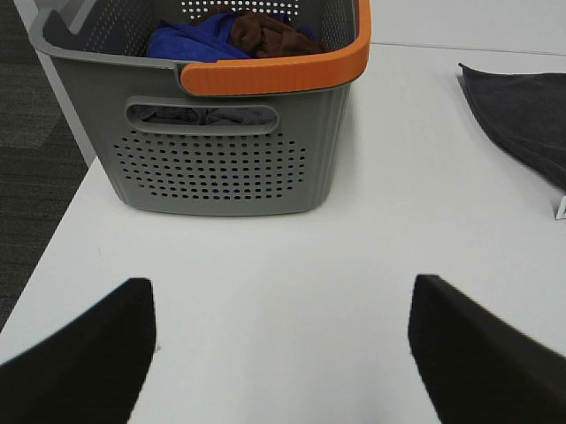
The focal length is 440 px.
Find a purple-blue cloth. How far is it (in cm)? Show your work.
Location: (179, 41)
Edge pixels: (148, 44), (229, 36)
Apparent span = √((229 - 148)² + (44 - 36)²) = 81 px
True span ≈ 10.6 cm
Depth = focal length · true span / apparent span = 440 · 10.6 / 81 = 57.6 cm
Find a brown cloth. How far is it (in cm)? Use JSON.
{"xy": [263, 37], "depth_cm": 58.2}
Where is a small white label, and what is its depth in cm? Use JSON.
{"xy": [561, 215], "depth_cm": 46.2}
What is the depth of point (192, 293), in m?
0.40
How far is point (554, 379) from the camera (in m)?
0.07
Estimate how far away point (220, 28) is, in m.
0.59
